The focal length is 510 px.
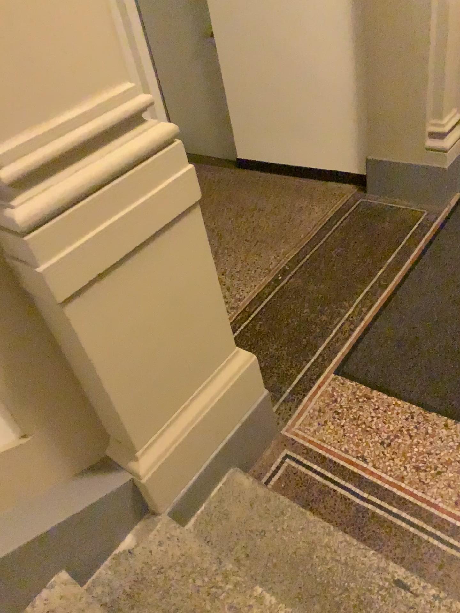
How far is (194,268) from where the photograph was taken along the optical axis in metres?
1.57

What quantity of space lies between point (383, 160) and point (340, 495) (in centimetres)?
228

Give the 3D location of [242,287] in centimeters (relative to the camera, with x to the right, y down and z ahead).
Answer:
(8, -7, 301)

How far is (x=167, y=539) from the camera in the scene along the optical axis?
1.66 meters

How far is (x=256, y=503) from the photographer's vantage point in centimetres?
184

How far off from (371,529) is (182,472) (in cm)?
69

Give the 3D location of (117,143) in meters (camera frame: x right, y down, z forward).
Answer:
(-0.28, -0.39, 1.27)

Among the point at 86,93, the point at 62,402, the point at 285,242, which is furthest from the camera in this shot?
the point at 285,242

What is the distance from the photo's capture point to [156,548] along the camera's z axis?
163 cm

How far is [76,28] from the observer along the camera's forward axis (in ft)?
3.66

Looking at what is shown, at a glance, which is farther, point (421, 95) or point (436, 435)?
point (421, 95)

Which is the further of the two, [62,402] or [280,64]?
[280,64]

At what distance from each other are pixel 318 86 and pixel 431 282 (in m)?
1.58

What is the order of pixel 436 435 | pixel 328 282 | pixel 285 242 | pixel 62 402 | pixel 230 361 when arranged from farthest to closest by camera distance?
1. pixel 285 242
2. pixel 328 282
3. pixel 436 435
4. pixel 230 361
5. pixel 62 402

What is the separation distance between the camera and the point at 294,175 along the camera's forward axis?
3.98 metres

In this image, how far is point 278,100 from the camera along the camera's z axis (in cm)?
368

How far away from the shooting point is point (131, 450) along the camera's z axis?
1599 mm

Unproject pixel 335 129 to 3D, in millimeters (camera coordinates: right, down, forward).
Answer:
(736, -1178, 3516)

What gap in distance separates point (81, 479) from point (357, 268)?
1.98 metres

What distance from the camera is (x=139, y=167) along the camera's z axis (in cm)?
129

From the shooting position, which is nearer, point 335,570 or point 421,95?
point 335,570

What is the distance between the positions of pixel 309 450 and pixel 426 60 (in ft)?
7.28

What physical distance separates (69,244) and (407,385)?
165cm
